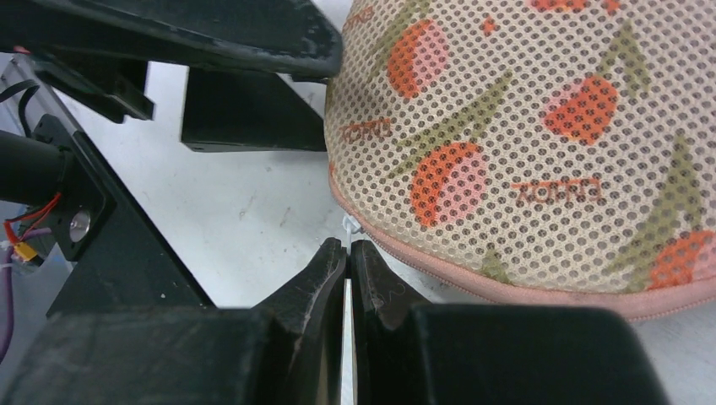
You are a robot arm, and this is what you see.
The camera is separated from pixel 100,299 by 30.1 cm.
Of pixel 523,267 and pixel 415,299, the more distant from the viewpoint is pixel 523,267.
Of pixel 585,215 and pixel 354,94, the one with the larger depth is pixel 354,94.
distance from pixel 100,299 to pixel 463,224 is roughly 31.5 cm
The range from the camera to pixel 463,224 is 12.2 cm.
The range from the camera to pixel 170,37 is 9.1 cm.
The vector from pixel 585,215 to pixel 523,267 has a length of 2.5 cm.
